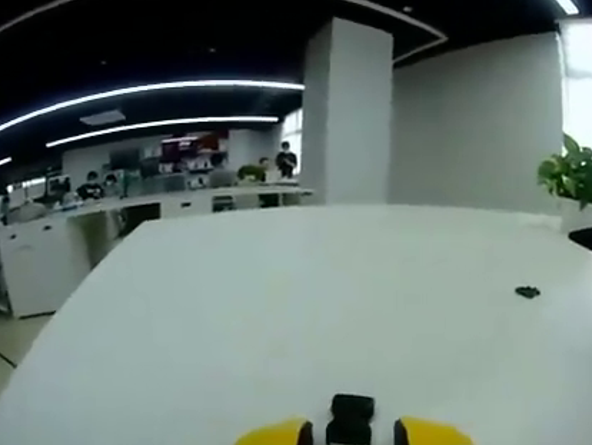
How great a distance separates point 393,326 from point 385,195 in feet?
9.619

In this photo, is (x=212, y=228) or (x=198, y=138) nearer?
(x=212, y=228)

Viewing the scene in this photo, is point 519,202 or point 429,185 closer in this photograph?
point 519,202

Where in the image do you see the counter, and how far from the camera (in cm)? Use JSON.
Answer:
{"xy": [302, 309], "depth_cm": 23.6}

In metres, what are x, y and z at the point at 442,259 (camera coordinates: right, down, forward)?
(0.197, 0.046, 0.374)

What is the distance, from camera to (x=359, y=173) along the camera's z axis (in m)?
2.903

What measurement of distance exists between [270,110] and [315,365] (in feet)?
18.320

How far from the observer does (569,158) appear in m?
0.705

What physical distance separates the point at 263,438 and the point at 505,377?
14.2 centimetres

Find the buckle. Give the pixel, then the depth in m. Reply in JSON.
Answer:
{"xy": [351, 422], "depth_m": 0.106}

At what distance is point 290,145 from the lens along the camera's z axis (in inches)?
207.36

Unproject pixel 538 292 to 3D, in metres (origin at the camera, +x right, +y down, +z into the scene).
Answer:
(0.259, 0.065, 0.243)

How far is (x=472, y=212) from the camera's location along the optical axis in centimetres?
99.3

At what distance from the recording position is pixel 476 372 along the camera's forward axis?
137 mm

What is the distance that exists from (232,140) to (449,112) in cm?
385.1

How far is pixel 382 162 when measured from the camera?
9.624 ft

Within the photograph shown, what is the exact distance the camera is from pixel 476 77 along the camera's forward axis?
2.416 meters

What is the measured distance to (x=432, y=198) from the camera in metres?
3.073
